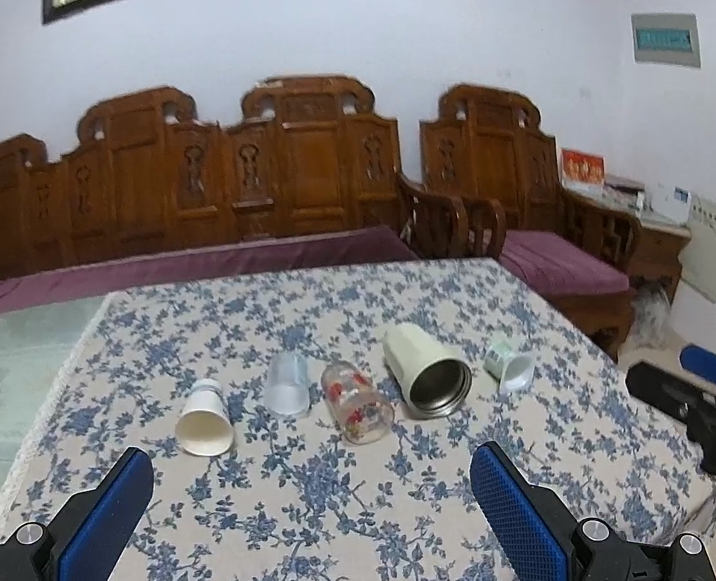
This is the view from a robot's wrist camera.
Operator: Report the depth value at the white paper cup at 204,417. Reply in plain English.
Robot: In camera coordinates, the white paper cup at 204,417 has a depth of 40.6cm.
Operator: Range to the small green-white cup at 508,364? Reply in plain English.
Robot: Along the camera's viewing axis, the small green-white cup at 508,364 is 53.0cm out.
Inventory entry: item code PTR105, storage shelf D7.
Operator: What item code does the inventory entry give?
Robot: The item code is PTR105.
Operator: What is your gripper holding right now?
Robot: The gripper isn't holding anything.
Operator: Ranking the carved wooden bench at 185,190 and the blue-flowered tablecloth at 313,530 by distance from the camera, which comes out farther? Reply in plain English.
Robot: Between the blue-flowered tablecloth at 313,530 and the carved wooden bench at 185,190, the one that lies farther from the camera is the carved wooden bench.
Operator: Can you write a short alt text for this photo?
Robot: Five cups and tumblers lie on their sides on a floral tablecloth, with carved wooden seats behind.
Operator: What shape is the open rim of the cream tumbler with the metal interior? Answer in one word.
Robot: Round
Operator: How much distance separates the camera from the surface at 277,406? Reply in plain English.
Robot: The image puts the surface at 277,406 at a depth of 49.6cm.
